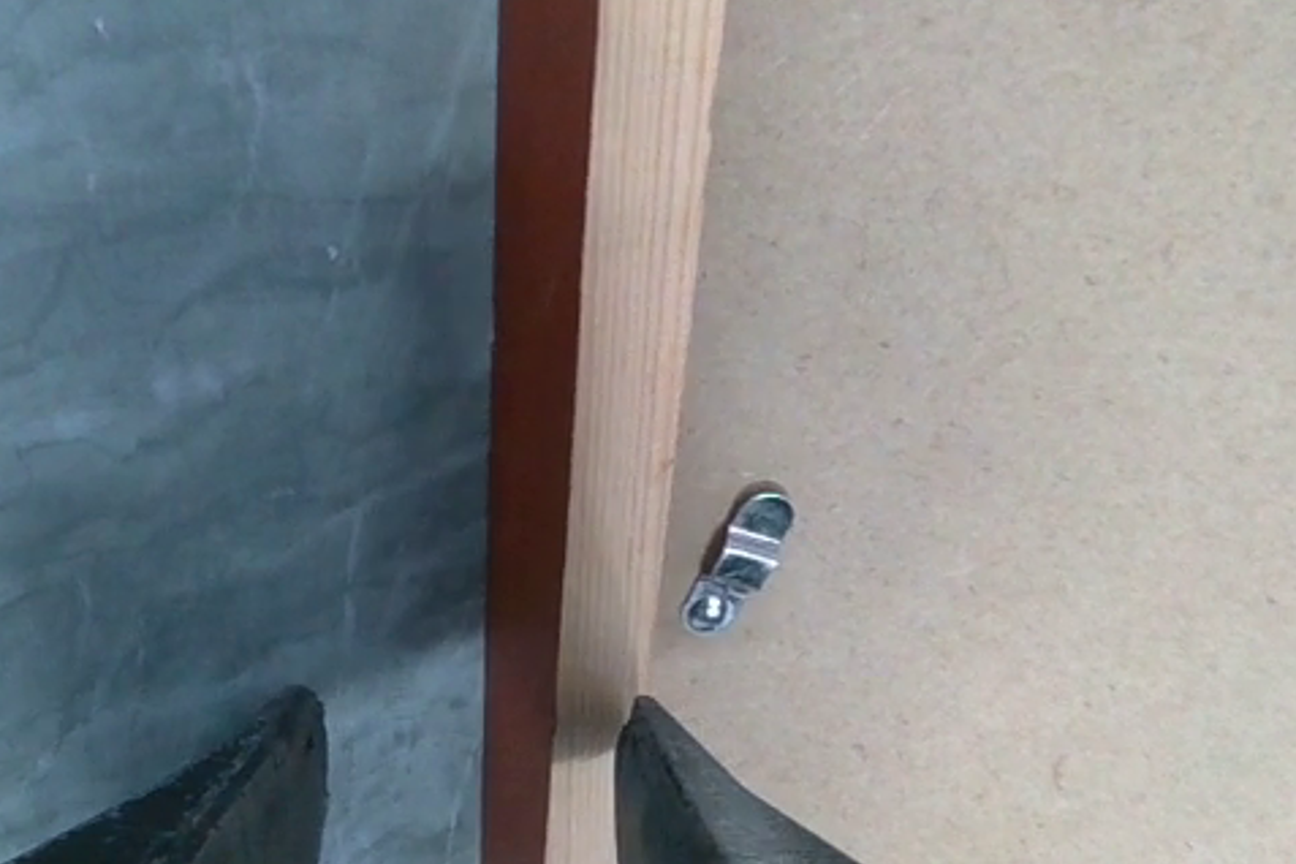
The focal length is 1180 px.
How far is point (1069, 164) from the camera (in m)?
0.153
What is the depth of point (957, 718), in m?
0.199
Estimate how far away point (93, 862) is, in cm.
8.8
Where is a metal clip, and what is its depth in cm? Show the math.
Position in the image: (737, 566)
Endpoints: (703, 634), (779, 490)
Apparent size = sqrt((779 - 703)^2 + (634 - 490)^2) = 163 px
Physical size: about 2.3 cm
Distance = focal length * physical size / apparent size = 1180 * 2.3 / 163 = 16.7 cm
